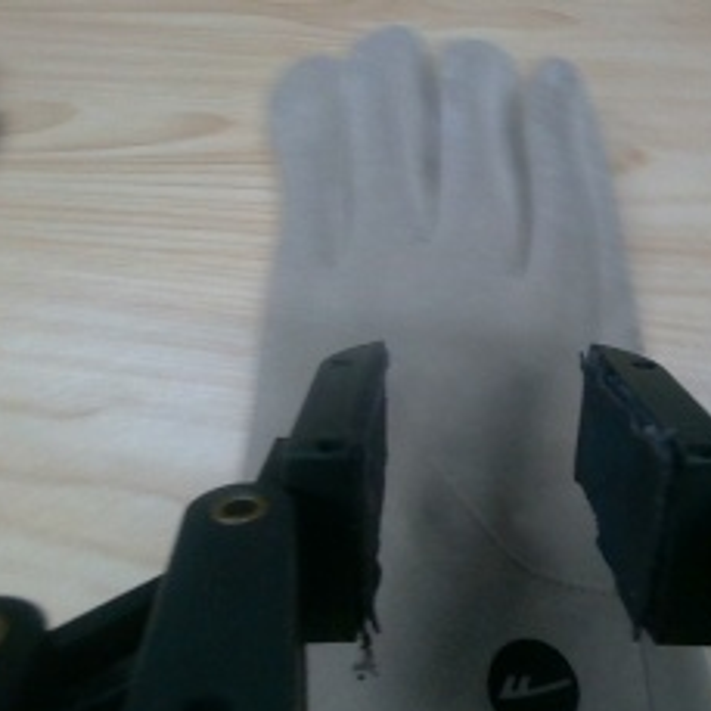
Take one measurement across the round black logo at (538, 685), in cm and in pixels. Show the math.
Actual size ≈ 1.2 cm
Edges: (494, 708), (569, 670)
Size in pixels = √((569 − 494)² + (708 − 670)²) = 84 px
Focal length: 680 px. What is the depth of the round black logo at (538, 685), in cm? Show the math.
Depth = focal length × actual size ÷ size in pixels = 680 × 1.2 ÷ 84 = 9.7 cm
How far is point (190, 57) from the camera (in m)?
0.21
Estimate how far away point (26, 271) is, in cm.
17.1
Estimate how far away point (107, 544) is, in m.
0.14
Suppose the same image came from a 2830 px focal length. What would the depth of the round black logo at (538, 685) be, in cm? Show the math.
Depth = focal length × actual size ÷ size in pixels = 2830 × 1.2 ÷ 84 = 40.4 cm
